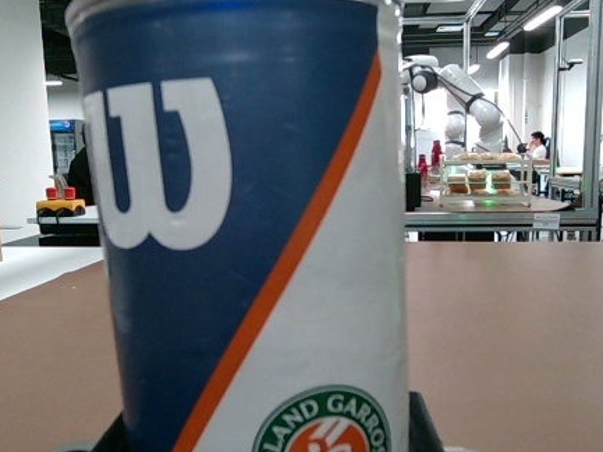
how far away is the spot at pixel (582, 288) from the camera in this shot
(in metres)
0.733 metres, roughly.
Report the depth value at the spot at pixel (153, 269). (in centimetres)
Roughly 9.1 centimetres.
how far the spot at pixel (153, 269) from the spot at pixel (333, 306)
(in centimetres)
It's about 3.1 centimetres.
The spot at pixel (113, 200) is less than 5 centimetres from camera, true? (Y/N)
N
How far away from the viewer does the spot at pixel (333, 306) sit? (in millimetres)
Close to 91 millimetres.
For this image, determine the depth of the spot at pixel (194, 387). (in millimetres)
Looks like 93 millimetres.
